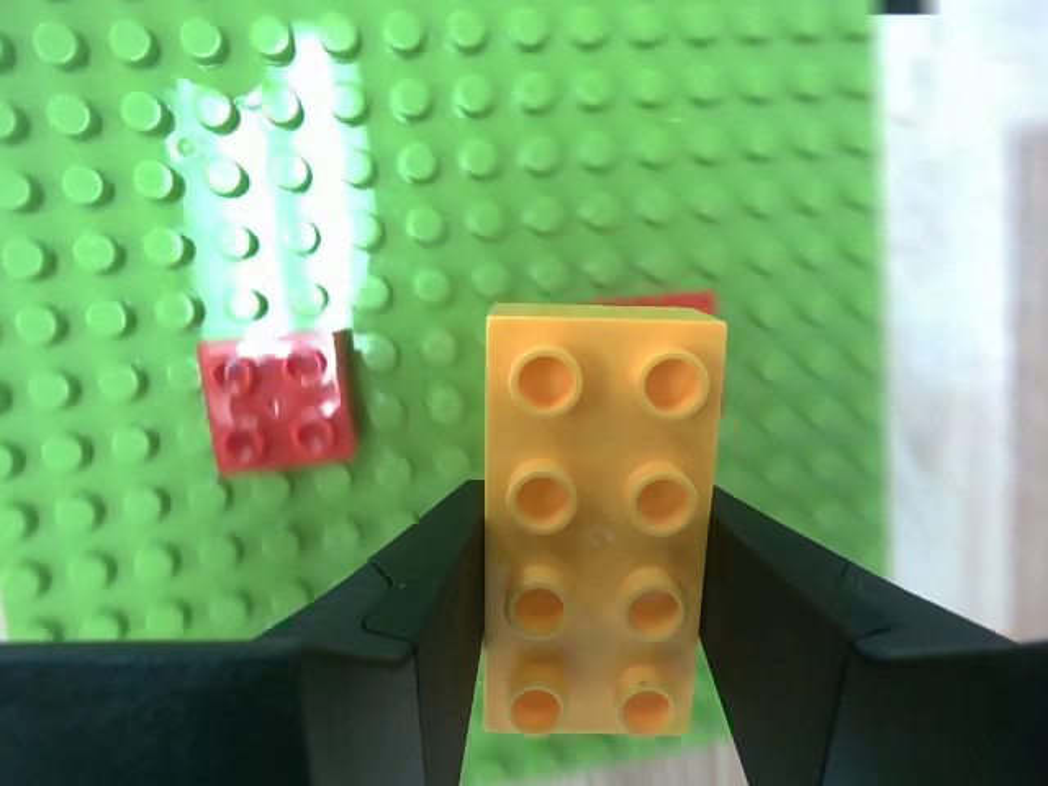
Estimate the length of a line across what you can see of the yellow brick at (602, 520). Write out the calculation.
Actual size ≈ 3.1 cm
Edge pixels: (487, 518), (707, 522)
Apparent size = √((707 - 487)² + (522 - 518)²) = 220 px
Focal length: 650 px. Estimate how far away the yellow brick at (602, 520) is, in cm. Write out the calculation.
Distance = focal length × actual size / apparent size = 650 × 3.1 / 220 = 9.2 cm
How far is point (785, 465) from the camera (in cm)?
20.2
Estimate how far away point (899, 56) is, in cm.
19.1
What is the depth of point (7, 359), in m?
0.161
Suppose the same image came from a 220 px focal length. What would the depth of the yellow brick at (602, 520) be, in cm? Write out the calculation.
Distance = focal length × actual size / apparent size = 220 × 3.1 / 220 = 3.1 cm
